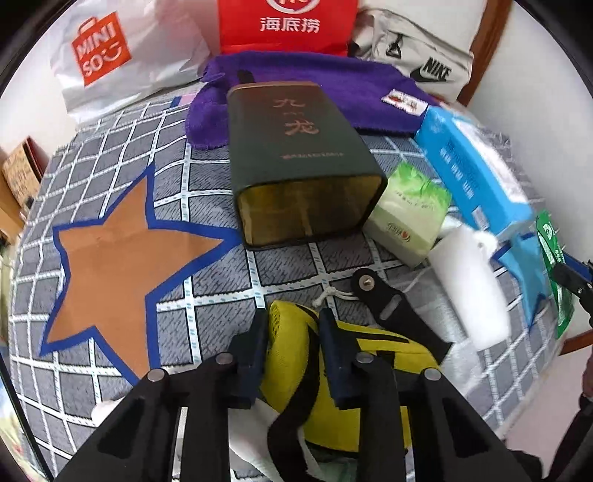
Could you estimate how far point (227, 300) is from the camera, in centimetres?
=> about 12.9 cm
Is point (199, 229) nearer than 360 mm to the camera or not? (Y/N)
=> Y
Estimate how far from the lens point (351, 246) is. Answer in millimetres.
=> about 154 mm
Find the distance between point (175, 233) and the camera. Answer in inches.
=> about 5.6 in
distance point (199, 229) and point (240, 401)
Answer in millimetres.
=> about 114 mm
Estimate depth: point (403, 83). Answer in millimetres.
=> about 280 mm
